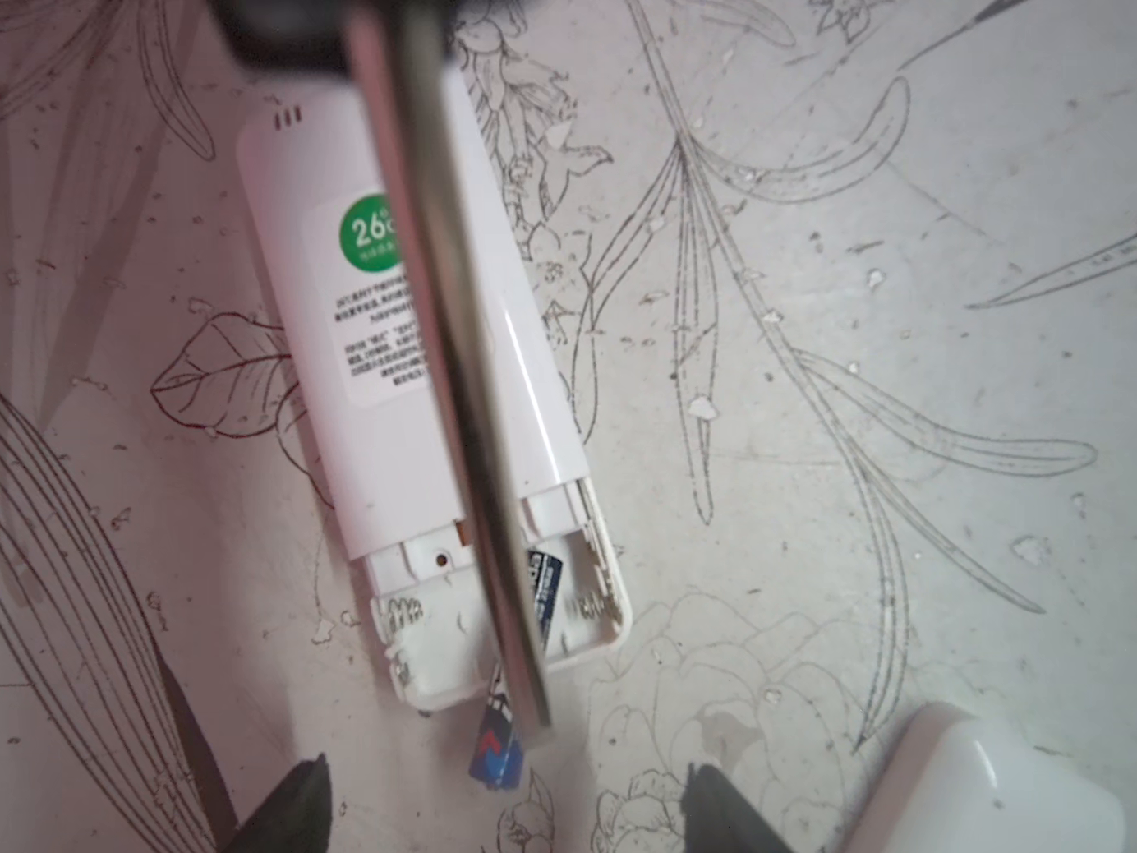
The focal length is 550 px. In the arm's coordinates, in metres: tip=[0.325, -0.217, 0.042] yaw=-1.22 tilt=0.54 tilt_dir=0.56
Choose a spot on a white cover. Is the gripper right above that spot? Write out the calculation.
White cover: pixel (975, 845)
Going straight down, the gripper lands at: (507, 766)
Offset right in the image ≈ 0.092 m
Offset up in the image ≈ -0.016 m
Image right, in the arm's axes = (cos(yaw), sin(yaw)) = (cos(-1.22), sin(-1.22)) = (0.344, -0.939)
Image up, in the arm's axes = (-sin(yaw), cos(yaw)) = (0.939, 0.344)
Move = offset right × image right + offset up × image up = 0.092 × (0.344, -0.939) + (-0.016) × (0.939, 0.344) = (0.017, -0.092) m
Target = tip + move = (0.325, -0.217) + (0.017, -0.092) = (0.342, -0.309) m
Length of the move = √(0.017² + (-0.092)²) = 0.094 m
Lined up (within 0.02 m)? 0.094 ≥ 0.02, so no
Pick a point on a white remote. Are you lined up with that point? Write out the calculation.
White remote: pixel (381, 461)
Going straight down, the gripper lands at: (507, 766)
Offset right in the image ≈ -0.026 m
Offset up in the image ≈ 0.056 m
Image right, in the arm's axes = (cos(yaw), sin(yaw)) = (cos(-1.22), sin(-1.22)) = (0.344, -0.939)
Image up, in the arm's axes = (-sin(yaw), cos(yaw)) = (0.939, 0.344)
Move = offset right × image right + offset up × image up = -0.026 × (0.344, -0.939) + 0.056 × (0.939, 0.344) = (0.044, 0.044) m
Target = tip + move = (0.325, -0.217) + (0.044, 0.044) = (0.369, -0.173) m
Length of the move = √(0.044² + 0.044²) = 0.062 m
Lined up (within 0.02 m)? 0.062 ≥ 0.02, so no
